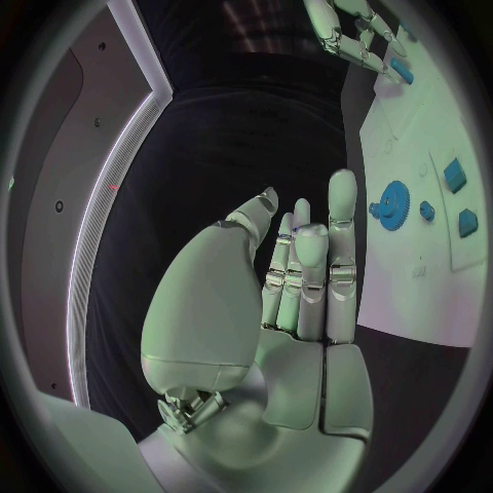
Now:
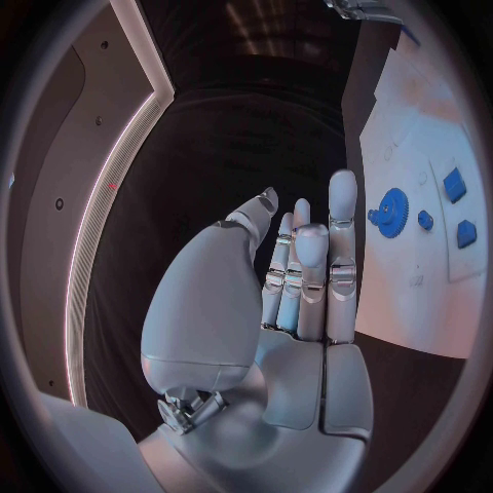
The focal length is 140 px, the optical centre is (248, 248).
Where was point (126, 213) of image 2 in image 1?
[126, 213]
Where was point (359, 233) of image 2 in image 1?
[360, 229]
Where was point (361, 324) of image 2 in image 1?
[362, 318]
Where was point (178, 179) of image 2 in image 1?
[177, 178]
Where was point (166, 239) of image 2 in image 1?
[167, 239]
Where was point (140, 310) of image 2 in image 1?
[141, 311]
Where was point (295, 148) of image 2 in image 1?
[294, 145]
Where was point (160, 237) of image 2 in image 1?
[160, 237]
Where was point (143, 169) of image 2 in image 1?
[142, 170]
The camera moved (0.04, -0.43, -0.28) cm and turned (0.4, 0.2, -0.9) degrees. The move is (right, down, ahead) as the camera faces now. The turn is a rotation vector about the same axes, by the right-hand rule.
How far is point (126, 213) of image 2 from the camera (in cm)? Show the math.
Same point in image 1: (126, 213)
Lens distortion: too large to triangulate
Depth ≈ 86.5 cm
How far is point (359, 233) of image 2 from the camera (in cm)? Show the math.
Same point in image 1: (360, 229)
Lens distortion: too large to triangulate
Depth ≈ 23.5 cm
